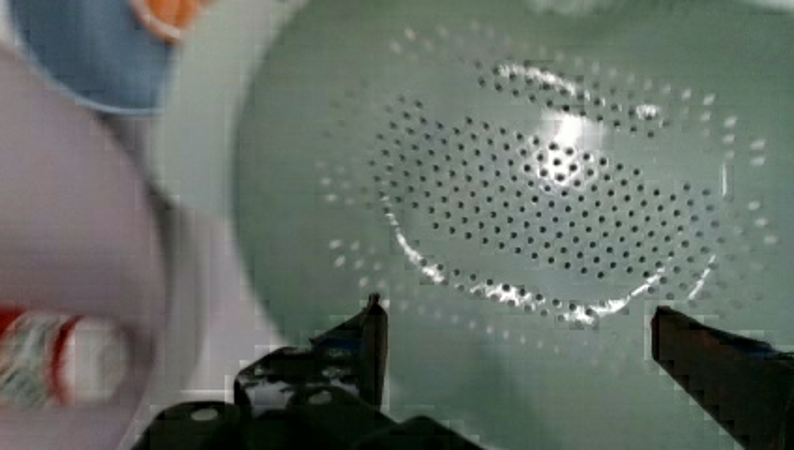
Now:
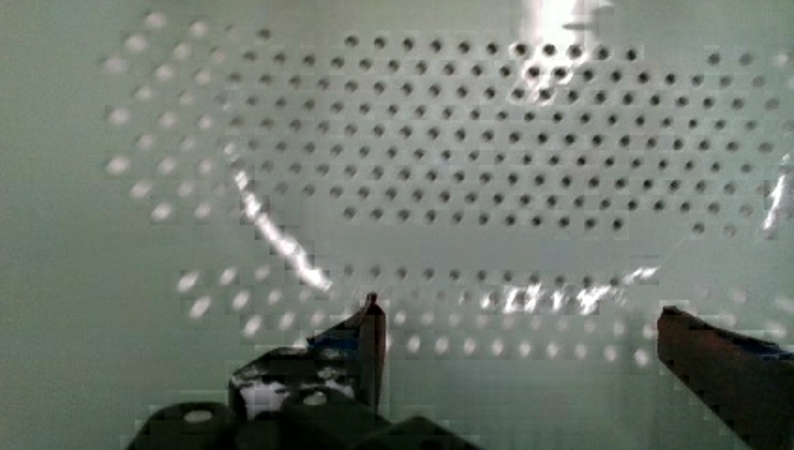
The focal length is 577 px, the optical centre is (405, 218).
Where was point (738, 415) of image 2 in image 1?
on the gripper
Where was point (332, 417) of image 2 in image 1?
on the gripper
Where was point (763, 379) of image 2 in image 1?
on the gripper
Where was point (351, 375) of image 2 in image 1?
on the gripper
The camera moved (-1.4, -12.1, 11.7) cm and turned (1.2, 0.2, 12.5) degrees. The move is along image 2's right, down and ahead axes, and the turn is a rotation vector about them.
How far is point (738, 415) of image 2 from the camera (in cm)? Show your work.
Match in image 1: it moves with the camera, so can't triangulate
Depth ≈ 13.2 cm
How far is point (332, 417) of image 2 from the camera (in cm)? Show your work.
Match in image 1: it moves with the camera, so can't triangulate
Depth ≈ 9.7 cm
